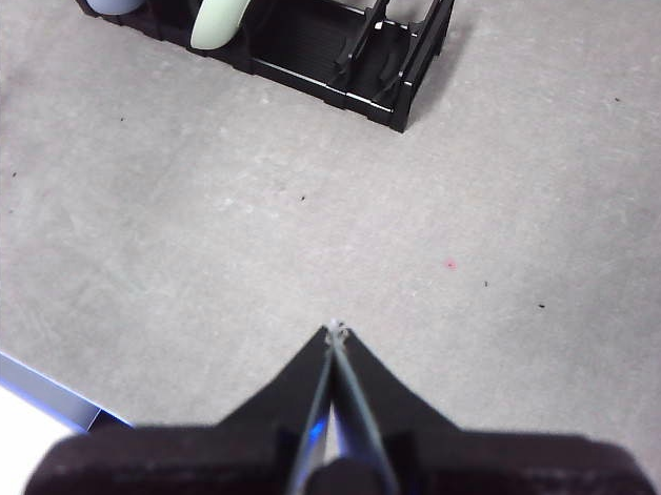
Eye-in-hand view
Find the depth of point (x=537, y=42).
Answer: Roughly 20.5 inches.
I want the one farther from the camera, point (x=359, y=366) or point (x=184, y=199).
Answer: Point (x=184, y=199).
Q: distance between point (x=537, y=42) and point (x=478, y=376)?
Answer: Roughly 14.5 inches.
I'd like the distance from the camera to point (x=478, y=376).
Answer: Roughly 16.5 inches.
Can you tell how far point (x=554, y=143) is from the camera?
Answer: Roughly 19.0 inches.
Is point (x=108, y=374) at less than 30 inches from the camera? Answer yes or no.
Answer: Yes.
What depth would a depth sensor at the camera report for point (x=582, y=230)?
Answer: Roughly 17.9 inches.
